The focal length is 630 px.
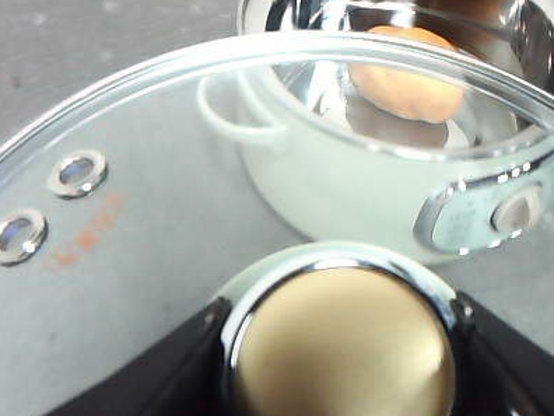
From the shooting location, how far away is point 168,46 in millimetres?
603

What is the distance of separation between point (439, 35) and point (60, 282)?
40.0 cm

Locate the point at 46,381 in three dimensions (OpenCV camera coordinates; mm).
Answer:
(-62, 47, 182)

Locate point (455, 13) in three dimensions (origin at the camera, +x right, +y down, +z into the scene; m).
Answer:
(0.142, -0.155, 0.492)

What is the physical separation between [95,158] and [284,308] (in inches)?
4.11

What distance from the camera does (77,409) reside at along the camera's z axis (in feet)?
0.296

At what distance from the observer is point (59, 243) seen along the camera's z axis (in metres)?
0.190

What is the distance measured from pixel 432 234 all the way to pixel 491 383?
27.3 centimetres

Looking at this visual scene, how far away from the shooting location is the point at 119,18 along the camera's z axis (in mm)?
625

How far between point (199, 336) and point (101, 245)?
0.097 meters

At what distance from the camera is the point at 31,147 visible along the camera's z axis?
182mm

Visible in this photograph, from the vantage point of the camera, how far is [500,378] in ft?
0.311

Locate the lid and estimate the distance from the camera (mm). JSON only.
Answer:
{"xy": [94, 271], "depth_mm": 197}

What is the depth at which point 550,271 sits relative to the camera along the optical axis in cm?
43.2

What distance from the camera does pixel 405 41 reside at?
192 mm

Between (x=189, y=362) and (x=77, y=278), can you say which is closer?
(x=189, y=362)

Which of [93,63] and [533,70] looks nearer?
[533,70]
